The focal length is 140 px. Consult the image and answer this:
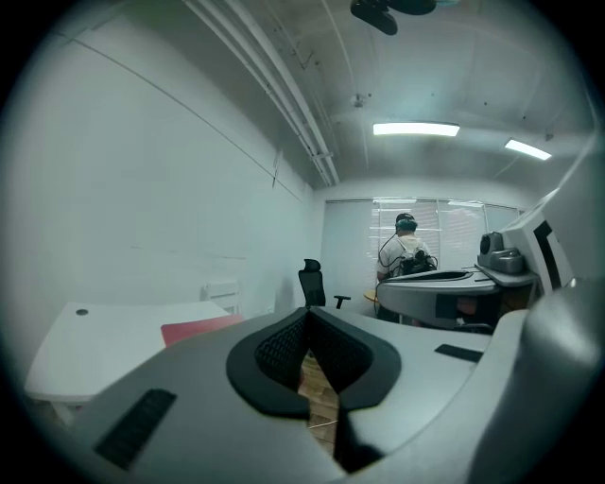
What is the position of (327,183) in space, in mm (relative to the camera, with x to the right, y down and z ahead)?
(489, -1171, 2849)

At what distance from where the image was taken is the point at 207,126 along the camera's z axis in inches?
34.70

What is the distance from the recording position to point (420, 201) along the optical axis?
7.084 feet

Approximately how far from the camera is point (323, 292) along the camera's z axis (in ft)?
6.60

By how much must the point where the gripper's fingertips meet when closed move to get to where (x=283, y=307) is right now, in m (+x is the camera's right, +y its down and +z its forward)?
(-0.340, 1.024, 2.004)

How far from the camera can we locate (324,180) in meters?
2.72

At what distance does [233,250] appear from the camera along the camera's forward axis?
128.8 cm

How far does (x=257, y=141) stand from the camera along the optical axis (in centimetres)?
146.1

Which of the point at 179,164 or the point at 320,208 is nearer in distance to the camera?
the point at 179,164

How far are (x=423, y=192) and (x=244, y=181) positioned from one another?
298.2 centimetres

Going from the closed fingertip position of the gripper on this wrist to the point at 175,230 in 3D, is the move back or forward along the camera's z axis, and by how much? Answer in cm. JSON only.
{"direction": "forward", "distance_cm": 68.4}

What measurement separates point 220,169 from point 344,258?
2365mm

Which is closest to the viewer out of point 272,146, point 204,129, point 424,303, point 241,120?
point 424,303

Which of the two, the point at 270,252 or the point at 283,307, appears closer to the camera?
the point at 270,252

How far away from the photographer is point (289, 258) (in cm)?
226.0

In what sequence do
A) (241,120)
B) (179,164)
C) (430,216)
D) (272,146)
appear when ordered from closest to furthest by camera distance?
(179,164)
(241,120)
(272,146)
(430,216)

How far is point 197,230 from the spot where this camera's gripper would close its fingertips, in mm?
1190

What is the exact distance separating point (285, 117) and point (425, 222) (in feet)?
8.97

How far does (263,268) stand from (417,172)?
3237mm

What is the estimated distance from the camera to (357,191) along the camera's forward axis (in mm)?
2668

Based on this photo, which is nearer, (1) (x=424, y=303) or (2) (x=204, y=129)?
(1) (x=424, y=303)

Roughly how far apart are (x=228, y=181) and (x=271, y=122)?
1244 mm

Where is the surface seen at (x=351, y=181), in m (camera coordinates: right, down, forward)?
(0.970, -1.215, 2.747)

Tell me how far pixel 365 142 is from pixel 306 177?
129.8 centimetres

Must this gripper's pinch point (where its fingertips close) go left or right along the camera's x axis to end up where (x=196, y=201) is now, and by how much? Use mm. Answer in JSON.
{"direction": "left", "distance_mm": 838}

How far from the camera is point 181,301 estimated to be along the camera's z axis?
805 millimetres

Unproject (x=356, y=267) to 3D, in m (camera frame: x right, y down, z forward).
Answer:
(0.969, 0.505, 2.511)
